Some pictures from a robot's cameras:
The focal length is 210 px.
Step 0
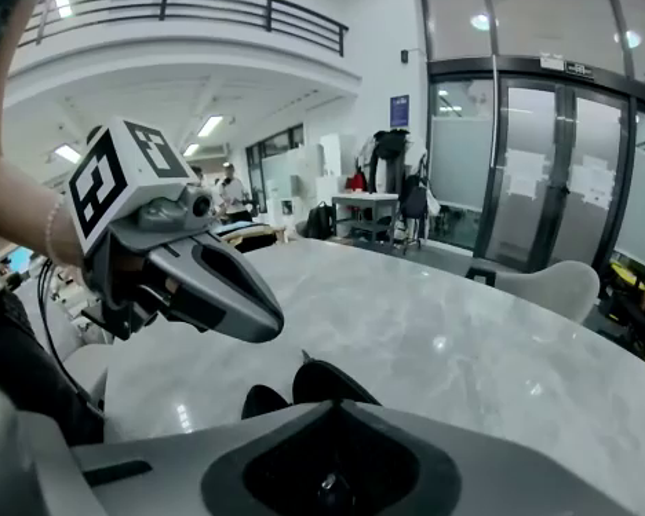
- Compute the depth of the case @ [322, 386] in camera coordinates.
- 0.155 meters or so.
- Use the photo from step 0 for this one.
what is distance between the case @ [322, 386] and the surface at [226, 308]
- 0.102 meters
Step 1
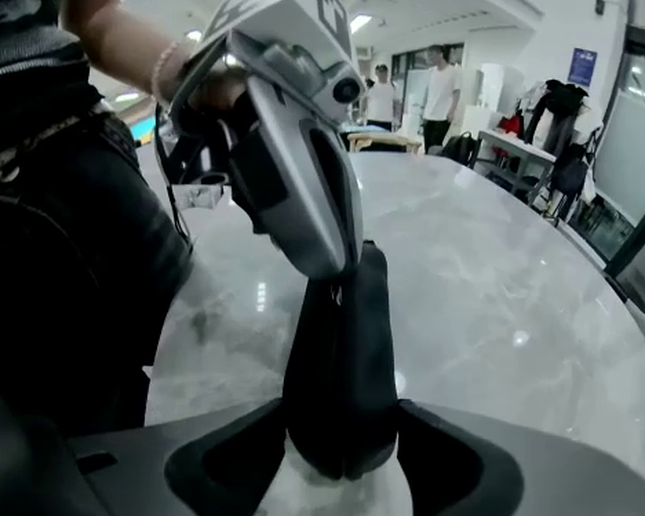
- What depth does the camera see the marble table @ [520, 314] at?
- The depth is 0.153 meters.
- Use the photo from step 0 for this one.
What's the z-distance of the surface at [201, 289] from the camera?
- It's roughly 0.118 meters from the lens.
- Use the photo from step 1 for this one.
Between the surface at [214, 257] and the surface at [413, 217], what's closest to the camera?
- The surface at [214, 257] sits closer.
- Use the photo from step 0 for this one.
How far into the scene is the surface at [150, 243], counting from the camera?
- Depth: 0.112 meters.
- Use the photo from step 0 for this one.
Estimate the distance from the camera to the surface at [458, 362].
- Maybe 0.206 meters.
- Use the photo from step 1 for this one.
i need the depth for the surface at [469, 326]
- Somewhere near 0.150 meters.
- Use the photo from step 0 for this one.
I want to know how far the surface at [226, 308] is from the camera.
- Looks like 0.124 meters.
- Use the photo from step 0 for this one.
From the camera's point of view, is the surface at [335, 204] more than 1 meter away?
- Yes.
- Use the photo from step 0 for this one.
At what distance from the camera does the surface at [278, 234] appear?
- I'd estimate 1.251 meters.
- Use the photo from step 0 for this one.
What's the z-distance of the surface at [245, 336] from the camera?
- It's 0.133 meters away.
